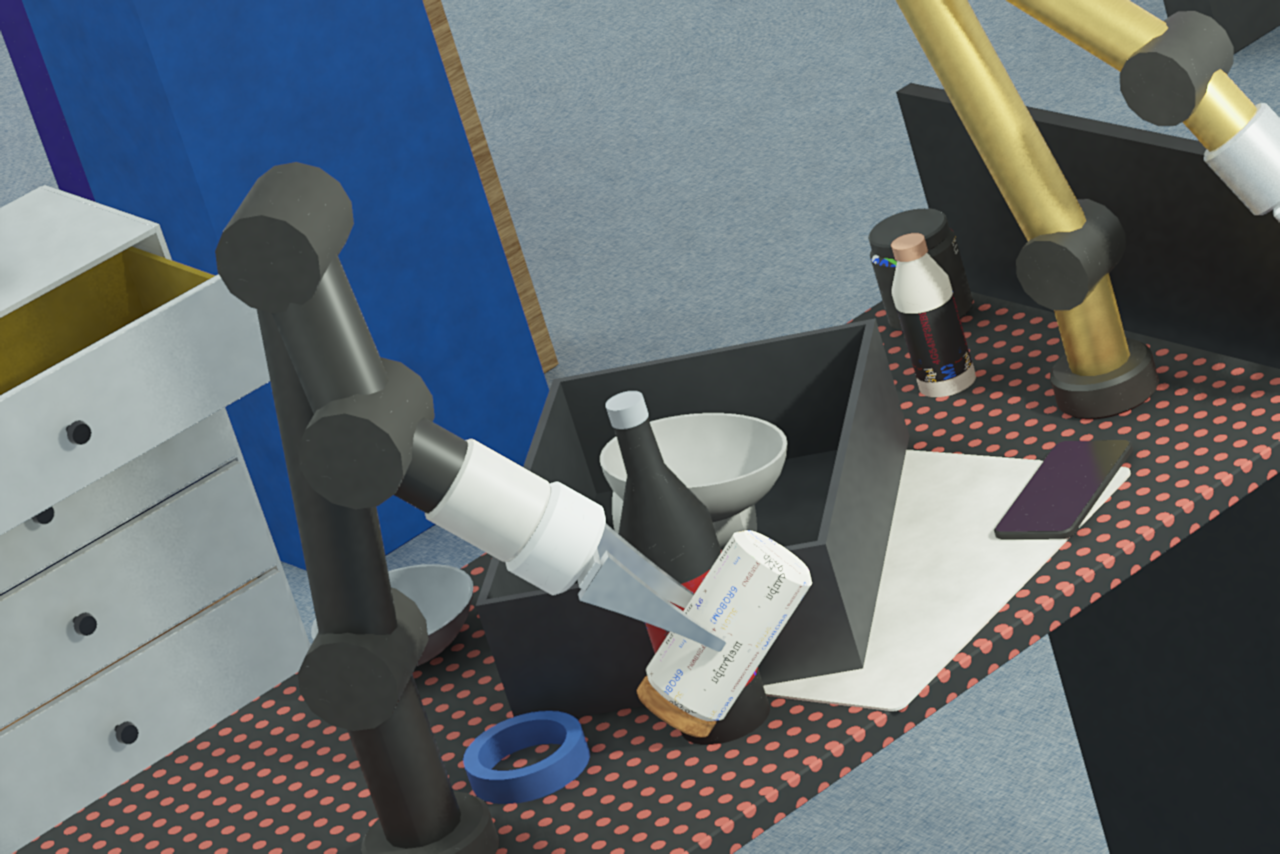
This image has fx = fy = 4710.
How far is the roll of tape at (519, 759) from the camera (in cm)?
386.1
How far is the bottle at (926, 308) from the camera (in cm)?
436.7
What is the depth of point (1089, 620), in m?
4.638
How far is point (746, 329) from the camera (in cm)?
652.3
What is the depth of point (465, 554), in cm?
615.5
